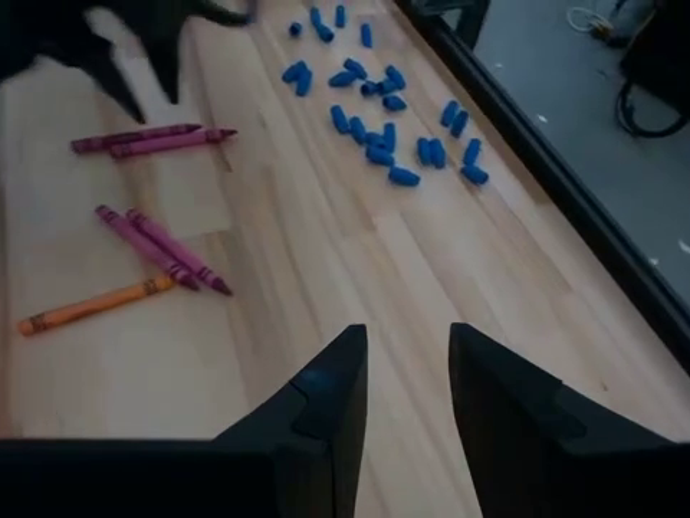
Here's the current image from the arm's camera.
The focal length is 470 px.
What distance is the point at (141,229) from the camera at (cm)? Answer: Approx. 30.8 cm
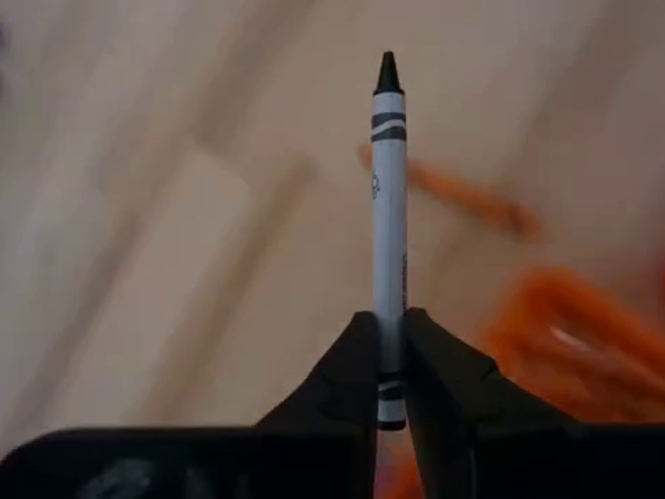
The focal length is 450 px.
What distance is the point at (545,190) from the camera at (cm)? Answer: Approx. 19.1 cm
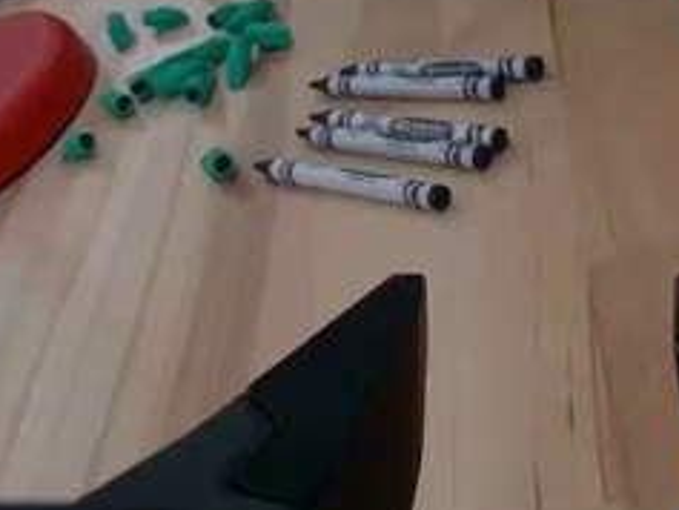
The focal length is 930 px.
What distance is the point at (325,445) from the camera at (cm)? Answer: Approx. 6.7 cm
